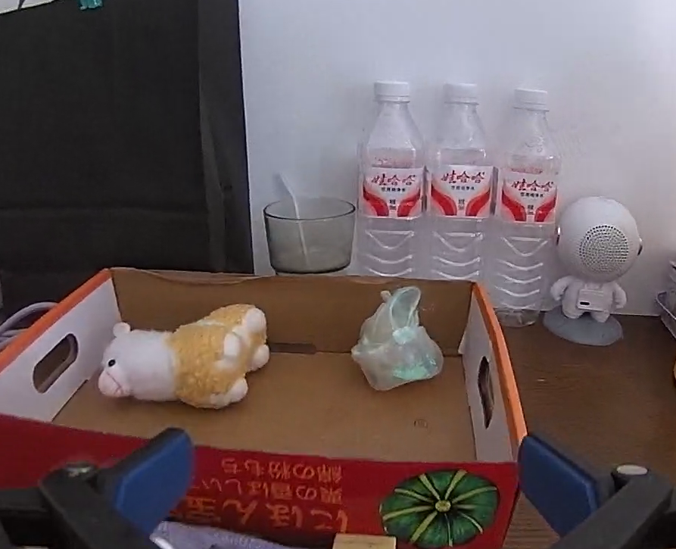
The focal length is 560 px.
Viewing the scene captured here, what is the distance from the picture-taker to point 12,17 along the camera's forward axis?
1.412 feet

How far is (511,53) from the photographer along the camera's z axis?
0.480m

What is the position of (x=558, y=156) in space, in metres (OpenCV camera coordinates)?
(0.199, -0.109, 0.478)

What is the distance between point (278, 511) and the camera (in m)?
0.264

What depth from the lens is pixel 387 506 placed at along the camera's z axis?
0.254m

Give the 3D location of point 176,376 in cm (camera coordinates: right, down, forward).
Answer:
(-11.2, 7.0, 37.4)

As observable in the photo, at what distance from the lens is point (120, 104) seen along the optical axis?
0.437m

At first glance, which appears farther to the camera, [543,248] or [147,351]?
[543,248]

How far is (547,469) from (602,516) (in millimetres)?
40

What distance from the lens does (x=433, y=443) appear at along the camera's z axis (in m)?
0.359

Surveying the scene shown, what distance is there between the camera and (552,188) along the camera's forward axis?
47.0 centimetres

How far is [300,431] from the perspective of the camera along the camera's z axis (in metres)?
0.372

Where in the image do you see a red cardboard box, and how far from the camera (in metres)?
(281, 485), 0.256 metres

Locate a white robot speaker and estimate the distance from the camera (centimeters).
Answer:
(595, 258), 46.8 centimeters

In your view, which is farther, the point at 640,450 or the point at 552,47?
the point at 552,47

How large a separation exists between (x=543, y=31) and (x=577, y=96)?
7.1 cm

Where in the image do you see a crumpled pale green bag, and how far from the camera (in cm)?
[398,341], 39.5 cm

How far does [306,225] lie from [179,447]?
37.6cm

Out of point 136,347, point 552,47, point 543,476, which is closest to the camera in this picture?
point 543,476

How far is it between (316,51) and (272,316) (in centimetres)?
25.1
